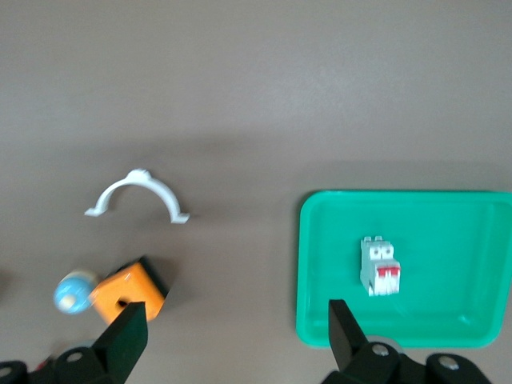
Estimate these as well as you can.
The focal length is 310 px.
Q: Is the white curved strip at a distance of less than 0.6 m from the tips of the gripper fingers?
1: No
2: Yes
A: 2: Yes
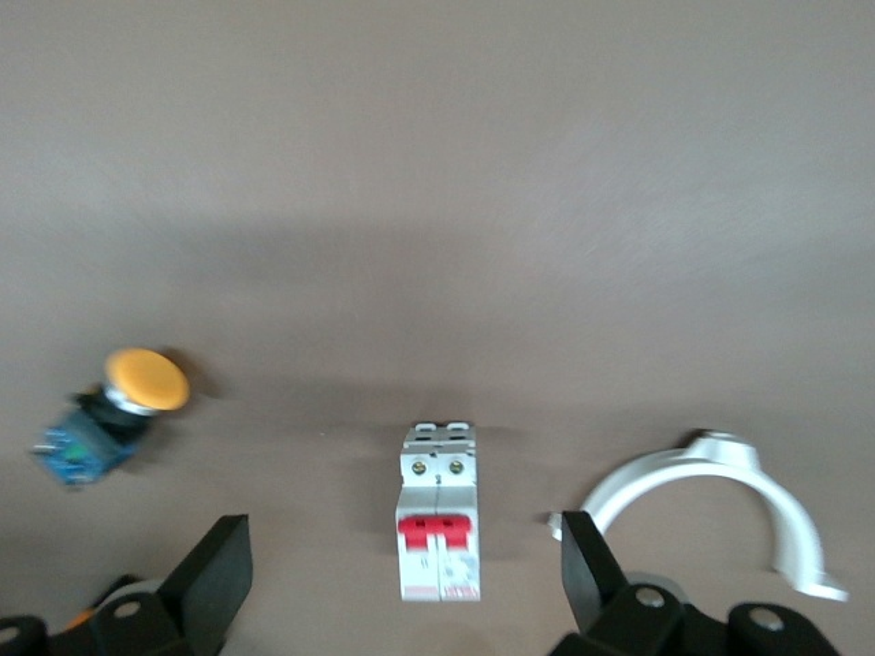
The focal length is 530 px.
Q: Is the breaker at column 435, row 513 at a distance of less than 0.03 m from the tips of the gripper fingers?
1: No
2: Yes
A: 1: No
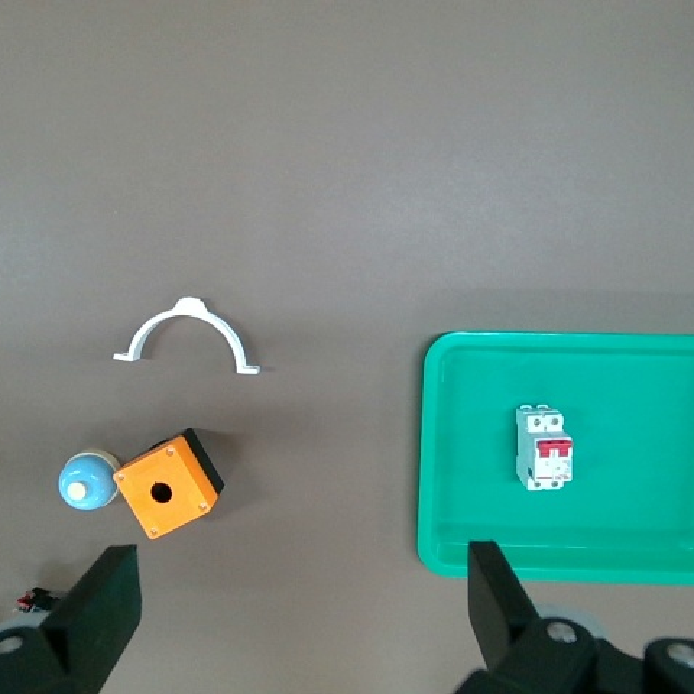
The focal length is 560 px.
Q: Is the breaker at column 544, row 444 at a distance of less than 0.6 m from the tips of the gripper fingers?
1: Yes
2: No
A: 1: Yes
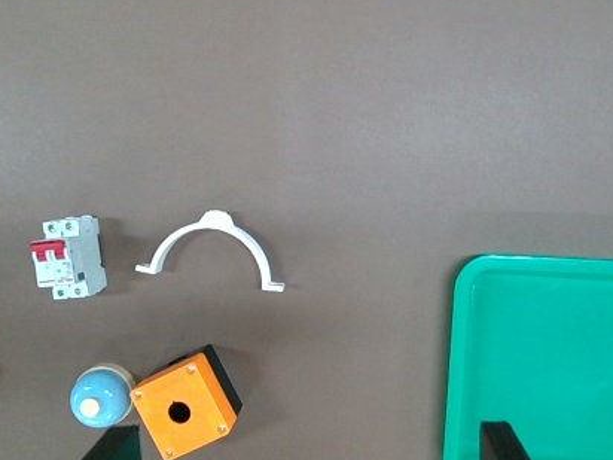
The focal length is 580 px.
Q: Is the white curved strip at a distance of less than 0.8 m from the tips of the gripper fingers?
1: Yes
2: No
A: 1: Yes
